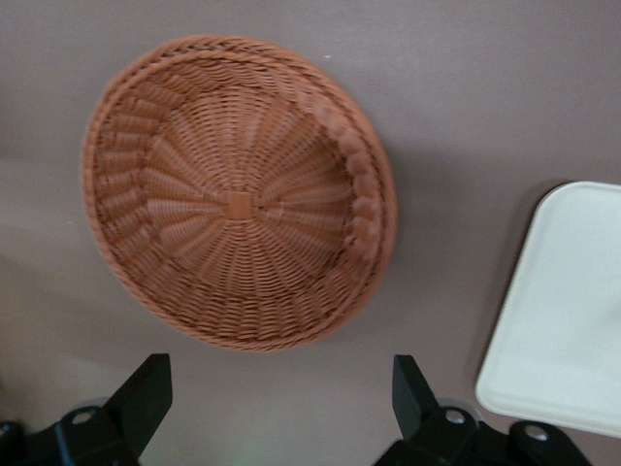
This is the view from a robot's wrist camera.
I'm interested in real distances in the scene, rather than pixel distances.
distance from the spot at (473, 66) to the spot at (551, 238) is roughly 0.174m
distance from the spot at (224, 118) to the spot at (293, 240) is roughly 0.133m
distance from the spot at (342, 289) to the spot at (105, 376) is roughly 0.378m
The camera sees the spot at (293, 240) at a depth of 0.381m.
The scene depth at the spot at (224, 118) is 0.347m.
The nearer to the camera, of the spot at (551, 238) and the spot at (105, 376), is the spot at (551, 238).
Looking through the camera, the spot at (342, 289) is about 0.363m away.
